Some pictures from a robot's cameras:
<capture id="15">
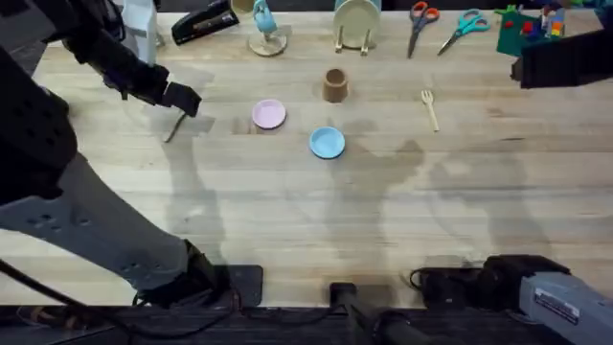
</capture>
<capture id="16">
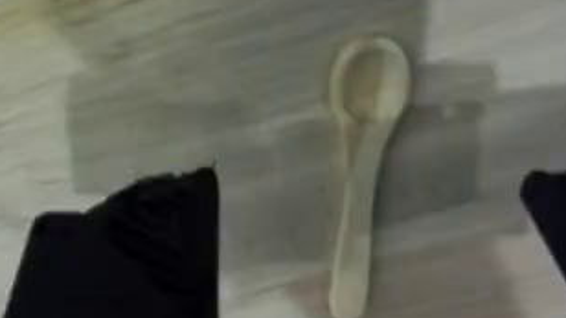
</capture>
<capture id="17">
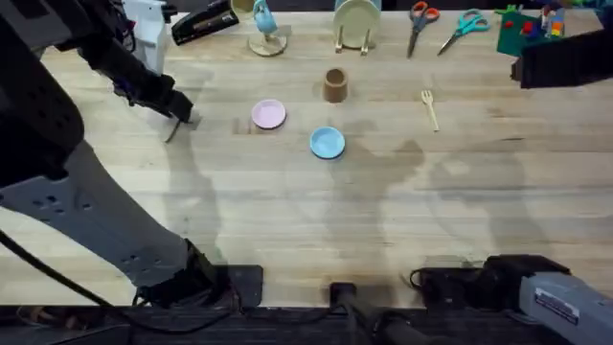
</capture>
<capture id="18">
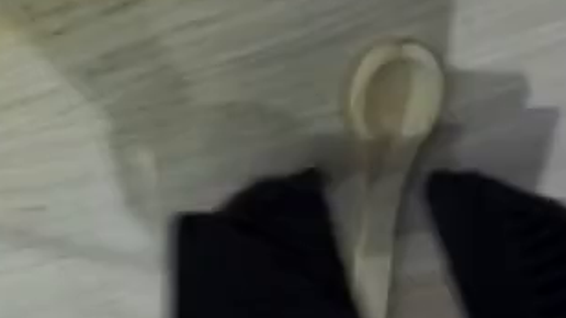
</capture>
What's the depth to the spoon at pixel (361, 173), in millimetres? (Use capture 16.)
237
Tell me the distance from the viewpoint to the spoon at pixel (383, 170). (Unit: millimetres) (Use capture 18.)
206
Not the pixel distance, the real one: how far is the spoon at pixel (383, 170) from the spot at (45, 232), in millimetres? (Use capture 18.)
106
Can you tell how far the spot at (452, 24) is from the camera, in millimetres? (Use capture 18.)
186
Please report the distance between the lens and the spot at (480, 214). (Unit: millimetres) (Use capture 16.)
250
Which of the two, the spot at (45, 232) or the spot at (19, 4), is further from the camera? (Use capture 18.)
spot at (45, 232)
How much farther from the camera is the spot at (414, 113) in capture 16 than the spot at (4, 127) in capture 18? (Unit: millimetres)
46
